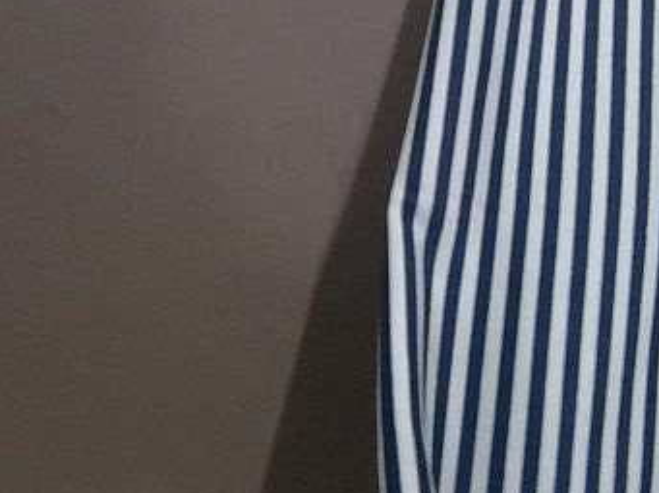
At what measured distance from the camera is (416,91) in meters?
0.21

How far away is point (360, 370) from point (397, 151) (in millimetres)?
51

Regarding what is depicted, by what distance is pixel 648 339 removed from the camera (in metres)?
0.22

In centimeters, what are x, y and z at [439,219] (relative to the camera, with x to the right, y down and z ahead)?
(2.7, -0.7, 21.7)

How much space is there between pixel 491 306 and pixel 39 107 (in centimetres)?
11.7

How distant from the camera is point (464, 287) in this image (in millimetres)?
217

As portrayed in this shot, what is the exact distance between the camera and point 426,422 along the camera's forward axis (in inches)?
8.38

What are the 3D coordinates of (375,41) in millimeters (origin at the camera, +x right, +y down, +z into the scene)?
(11, -48, 210)

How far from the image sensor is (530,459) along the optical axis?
0.21 metres

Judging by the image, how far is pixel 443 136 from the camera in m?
0.21

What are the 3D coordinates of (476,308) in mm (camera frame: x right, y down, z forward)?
(35, 15, 216)

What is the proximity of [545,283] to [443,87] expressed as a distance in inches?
2.11

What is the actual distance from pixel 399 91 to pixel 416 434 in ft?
0.26

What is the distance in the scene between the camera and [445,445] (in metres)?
0.22

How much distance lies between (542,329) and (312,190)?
0.07 m

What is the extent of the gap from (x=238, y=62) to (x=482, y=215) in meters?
0.07

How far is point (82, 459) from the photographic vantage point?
0.21m

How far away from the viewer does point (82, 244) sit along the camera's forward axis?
21.1cm
